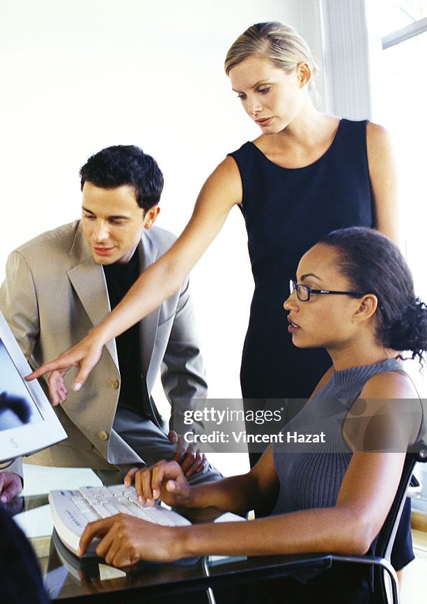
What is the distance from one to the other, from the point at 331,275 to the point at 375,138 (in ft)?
2.23

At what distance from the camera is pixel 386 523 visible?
3.90 ft

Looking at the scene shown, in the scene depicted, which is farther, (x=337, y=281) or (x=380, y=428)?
(x=337, y=281)

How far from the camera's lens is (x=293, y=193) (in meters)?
2.15

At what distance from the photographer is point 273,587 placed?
1.23 metres

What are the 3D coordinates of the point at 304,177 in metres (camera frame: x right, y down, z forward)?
(0.25, -0.34, 2.13)

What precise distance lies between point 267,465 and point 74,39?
3.15 m

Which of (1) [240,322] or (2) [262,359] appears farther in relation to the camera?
(1) [240,322]

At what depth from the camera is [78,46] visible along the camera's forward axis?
4.06m

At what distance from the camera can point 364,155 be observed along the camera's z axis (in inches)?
80.5

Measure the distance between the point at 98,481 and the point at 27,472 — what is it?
0.81 ft

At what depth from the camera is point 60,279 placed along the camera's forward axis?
2.14 metres

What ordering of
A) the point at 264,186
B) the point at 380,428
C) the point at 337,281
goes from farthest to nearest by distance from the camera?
the point at 264,186 → the point at 337,281 → the point at 380,428

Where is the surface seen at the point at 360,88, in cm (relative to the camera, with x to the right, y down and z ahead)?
(80, -116, 426)

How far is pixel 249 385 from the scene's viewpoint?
2.23 m

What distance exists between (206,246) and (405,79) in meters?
2.41

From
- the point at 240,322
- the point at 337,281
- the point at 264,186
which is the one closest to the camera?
the point at 337,281

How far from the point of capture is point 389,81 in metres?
4.20

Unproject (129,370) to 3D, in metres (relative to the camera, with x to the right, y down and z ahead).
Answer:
(-0.24, 0.19, 2.22)

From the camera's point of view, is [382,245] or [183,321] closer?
[382,245]

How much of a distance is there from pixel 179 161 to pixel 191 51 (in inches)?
24.4

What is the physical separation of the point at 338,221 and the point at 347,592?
3.62ft

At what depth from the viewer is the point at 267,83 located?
2.01 m
